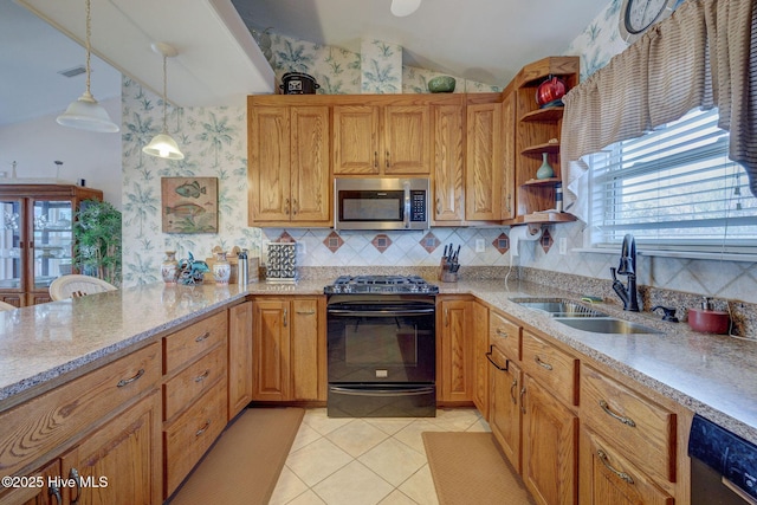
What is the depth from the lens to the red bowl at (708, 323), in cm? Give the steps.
Edges: (687, 319), (730, 324)
Physical span across the view ≈ 15.3 cm
Span in pixels = √((730 − 687)² + (324 − 319)²) = 43 px
Focal length ≈ 320 px
Distance = focal length × physical span ÷ span in pixels = 320 × 15.3 ÷ 43 = 113.9 cm
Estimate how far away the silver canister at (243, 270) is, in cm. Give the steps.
Edges: (243, 249), (244, 286)
Physical span across the view ≈ 28.6 cm
Span in pixels = √((244 − 243)² + (286 − 249)²) = 37 px
Distance = focal length × physical span ÷ span in pixels = 320 × 28.6 ÷ 37 = 247.4 cm
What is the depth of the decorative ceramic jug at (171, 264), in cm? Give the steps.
Edges: (169, 250), (169, 282)
Physical span across the view ≈ 23.5 cm
Span in pixels = 282 − 250 = 32 px
Distance = focal length × physical span ÷ span in pixels = 320 × 23.5 ÷ 32 = 235.0 cm
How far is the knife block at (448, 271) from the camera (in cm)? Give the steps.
Edges: (445, 257), (446, 282)
Physical span across the view ≈ 20.3 cm
Span in pixels = √((446 − 445)² + (282 − 257)²) = 25 px
Distance = focal length × physical span ÷ span in pixels = 320 × 20.3 ÷ 25 = 259.8 cm
